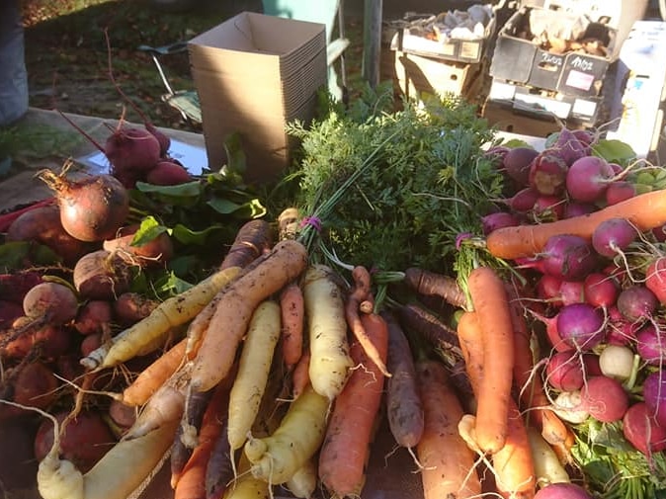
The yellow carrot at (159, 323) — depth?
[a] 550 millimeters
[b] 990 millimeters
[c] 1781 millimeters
a
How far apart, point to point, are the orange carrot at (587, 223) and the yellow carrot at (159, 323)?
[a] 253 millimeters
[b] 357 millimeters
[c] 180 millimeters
b
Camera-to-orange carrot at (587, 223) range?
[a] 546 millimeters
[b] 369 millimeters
a
